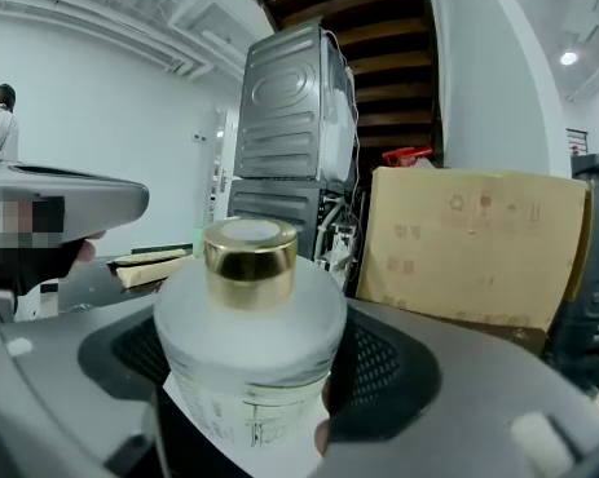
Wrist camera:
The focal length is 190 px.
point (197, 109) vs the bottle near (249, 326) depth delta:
179 cm
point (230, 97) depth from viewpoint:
223 cm
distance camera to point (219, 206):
243 cm
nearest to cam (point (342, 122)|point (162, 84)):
Point (342, 122)
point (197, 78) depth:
170 cm
